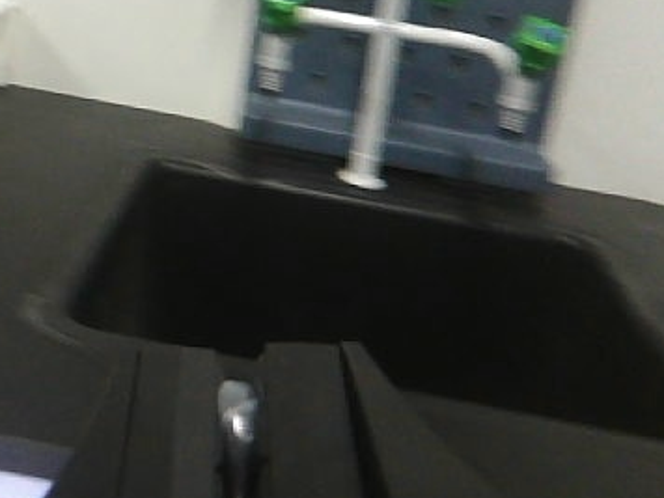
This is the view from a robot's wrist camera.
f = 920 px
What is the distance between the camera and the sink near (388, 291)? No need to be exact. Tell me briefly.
Looks like 105 cm.
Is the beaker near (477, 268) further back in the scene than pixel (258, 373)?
This photo doesn't show any beaker.
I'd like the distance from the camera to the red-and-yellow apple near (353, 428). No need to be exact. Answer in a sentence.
This image doesn't seem to have a red-and-yellow apple in it.
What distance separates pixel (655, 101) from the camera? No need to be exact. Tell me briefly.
Around 121 cm.
